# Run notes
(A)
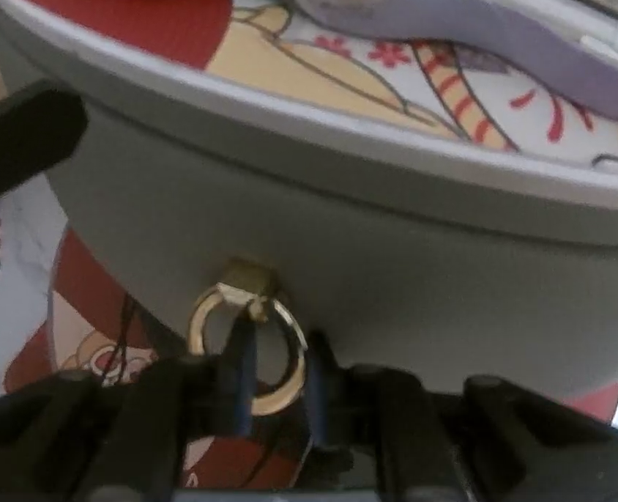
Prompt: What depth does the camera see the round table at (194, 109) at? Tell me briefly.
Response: Roughly 4.2 inches.

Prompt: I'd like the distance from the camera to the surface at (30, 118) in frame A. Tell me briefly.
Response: Its depth is about 3.7 inches.

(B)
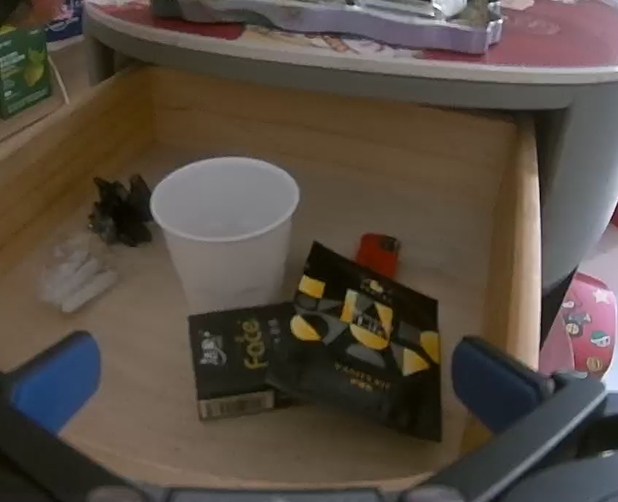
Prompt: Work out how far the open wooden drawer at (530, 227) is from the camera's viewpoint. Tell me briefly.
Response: Around 9.0 inches.

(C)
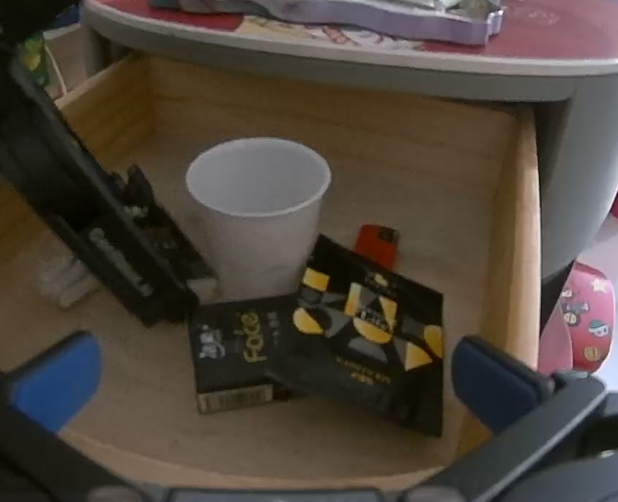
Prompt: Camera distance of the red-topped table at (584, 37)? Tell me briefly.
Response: Depth: 11.2 inches.

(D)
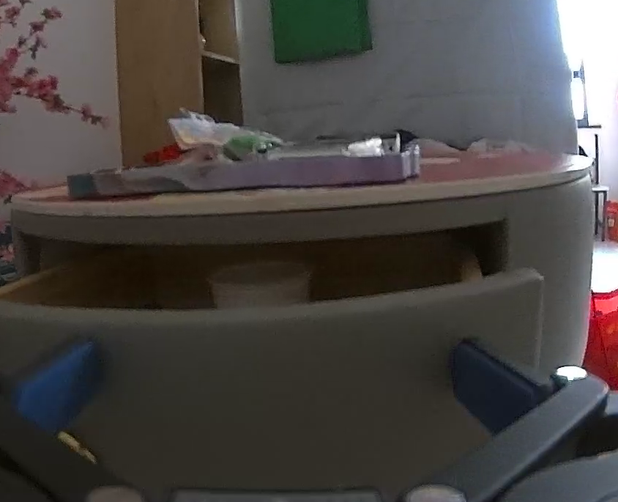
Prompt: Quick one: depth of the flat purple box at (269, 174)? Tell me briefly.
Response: It's 10.1 inches away.

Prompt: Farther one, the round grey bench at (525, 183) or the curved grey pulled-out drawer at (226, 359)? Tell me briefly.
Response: The round grey bench, by depth.

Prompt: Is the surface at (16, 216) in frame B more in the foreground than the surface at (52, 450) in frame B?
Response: No.

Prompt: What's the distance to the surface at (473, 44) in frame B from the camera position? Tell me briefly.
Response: Roughly 9.6 inches.

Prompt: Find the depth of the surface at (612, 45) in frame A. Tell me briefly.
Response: It's about 3.8 inches away.

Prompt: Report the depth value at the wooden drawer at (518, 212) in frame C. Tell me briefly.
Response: Approximately 9.3 inches.

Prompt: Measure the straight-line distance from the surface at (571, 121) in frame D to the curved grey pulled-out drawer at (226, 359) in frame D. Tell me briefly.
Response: 71.5 inches

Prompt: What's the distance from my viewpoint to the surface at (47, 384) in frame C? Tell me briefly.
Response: The depth is 3.9 inches.

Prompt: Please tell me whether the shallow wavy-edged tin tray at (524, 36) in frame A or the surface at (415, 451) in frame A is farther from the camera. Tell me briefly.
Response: The more distant is the shallow wavy-edged tin tray at (524, 36) in frame A.

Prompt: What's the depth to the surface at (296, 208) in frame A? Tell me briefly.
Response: Maybe 4.6 inches.

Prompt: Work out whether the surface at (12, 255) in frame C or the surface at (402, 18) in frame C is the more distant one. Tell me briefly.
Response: It's the surface at (12, 255) in frame C.

